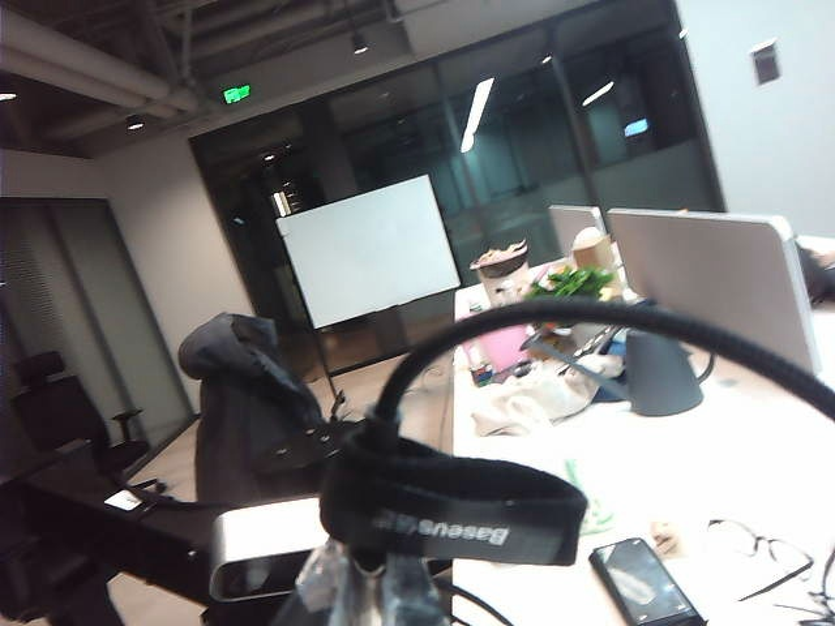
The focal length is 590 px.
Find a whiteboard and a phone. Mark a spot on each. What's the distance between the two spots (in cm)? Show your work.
Whiteboard: at (369, 253), depth ~ 454.3 cm
Phone: at (639, 583), depth ~ 74.3 cm
Difference across the image ~ 104.2 cm
Depth difference = 454.3 - 74.3 = 380.0 cm
Straight-line distance = sqrt(difference across the image**2 + depth difference**2) = sqrt(104.2**2 + 380.0**2) = 394.0 cm
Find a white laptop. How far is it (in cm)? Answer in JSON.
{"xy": [720, 268], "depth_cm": 137.7}
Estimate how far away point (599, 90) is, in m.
5.26
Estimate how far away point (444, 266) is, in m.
4.54
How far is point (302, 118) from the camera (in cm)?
555.7
